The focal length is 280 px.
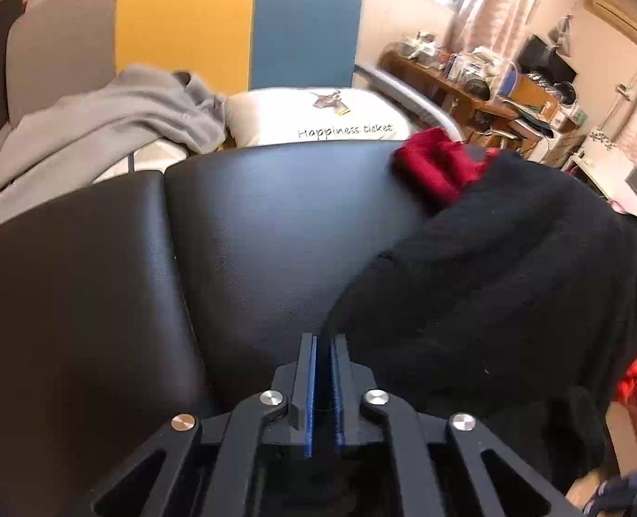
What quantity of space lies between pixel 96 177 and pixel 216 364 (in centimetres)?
45.9

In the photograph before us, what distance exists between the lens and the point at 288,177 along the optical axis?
33.1 centimetres

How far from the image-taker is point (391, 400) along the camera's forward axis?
71 mm

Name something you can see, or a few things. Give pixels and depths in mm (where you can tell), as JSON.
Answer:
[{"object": "black padded bench", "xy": [253, 239], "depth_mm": 265}, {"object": "grey garment", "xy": [96, 128], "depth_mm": 400}, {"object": "cluttered desk", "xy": [475, 82], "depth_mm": 892}, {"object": "red garment", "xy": [438, 165], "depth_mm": 376}, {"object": "black sweater", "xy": [502, 285]}, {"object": "white printed pillow", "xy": [318, 121], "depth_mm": 612}]

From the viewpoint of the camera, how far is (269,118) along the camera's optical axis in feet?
1.969

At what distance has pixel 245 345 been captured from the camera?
0.199m

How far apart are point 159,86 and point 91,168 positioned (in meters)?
0.268

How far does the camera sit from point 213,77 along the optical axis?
2.092 ft

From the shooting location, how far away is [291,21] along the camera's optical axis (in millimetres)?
624

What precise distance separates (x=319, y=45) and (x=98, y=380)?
97.3cm

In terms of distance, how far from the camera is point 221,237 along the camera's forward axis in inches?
10.21

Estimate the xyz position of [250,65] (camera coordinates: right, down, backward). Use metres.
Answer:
(-0.198, -0.559, -0.669)

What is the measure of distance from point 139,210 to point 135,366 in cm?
17.6

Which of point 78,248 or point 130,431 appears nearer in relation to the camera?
point 130,431

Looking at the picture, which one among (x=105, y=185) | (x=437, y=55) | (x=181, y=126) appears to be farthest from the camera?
(x=437, y=55)

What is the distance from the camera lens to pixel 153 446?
5.2 centimetres

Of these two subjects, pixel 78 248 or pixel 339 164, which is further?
pixel 339 164

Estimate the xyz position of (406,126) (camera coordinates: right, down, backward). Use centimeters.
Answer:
(24.9, -37.6, -71.9)
